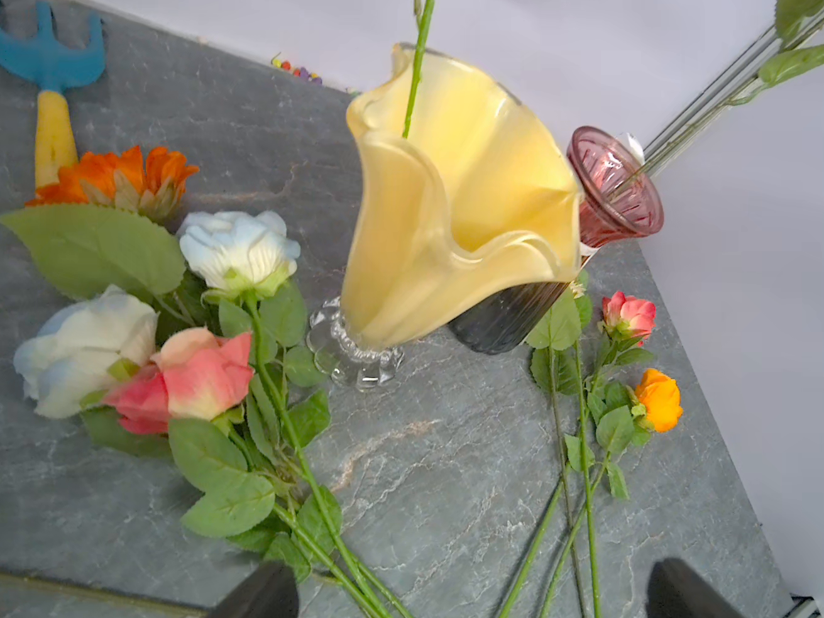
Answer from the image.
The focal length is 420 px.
- Alignment to the yellow vase, two components please: lateral and vertical.
- Slide 0.2 cm right and 5.3 cm up.
- How should I move, left or right, to get my gripper in line with the pink rose near (193, 382)?
- From what I can see, left.
- How far forward along the approach axis does the pink rose near (193, 382) sit relative to the gripper's fingertips?
- 16.0 cm forward.
- Along the approach vector, what's the offset from the TCP to the yellow vase?
- Roughly 24.9 cm ahead of the tips.
